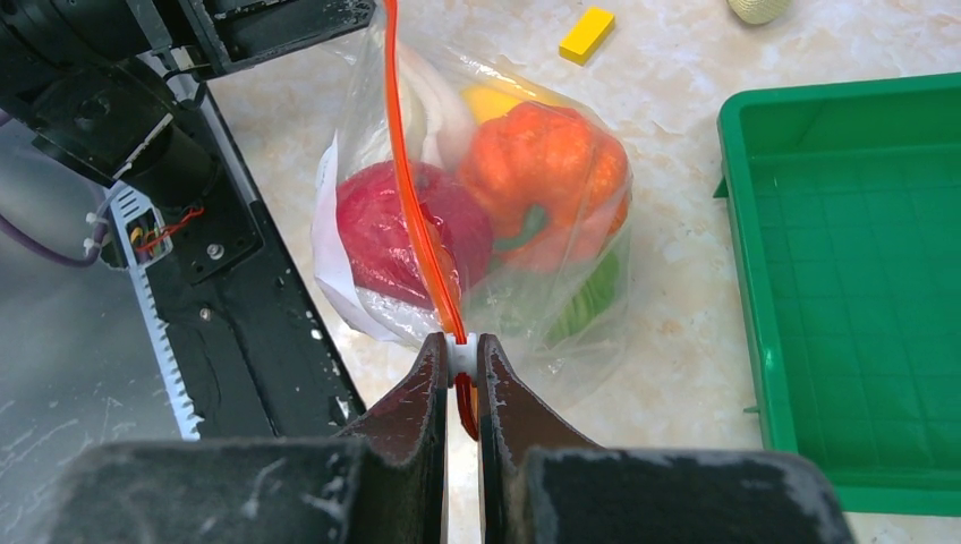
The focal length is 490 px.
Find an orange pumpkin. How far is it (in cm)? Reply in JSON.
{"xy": [545, 172], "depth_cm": 19.8}
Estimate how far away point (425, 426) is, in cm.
7.9
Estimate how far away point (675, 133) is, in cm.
38.2
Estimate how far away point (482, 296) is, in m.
0.18
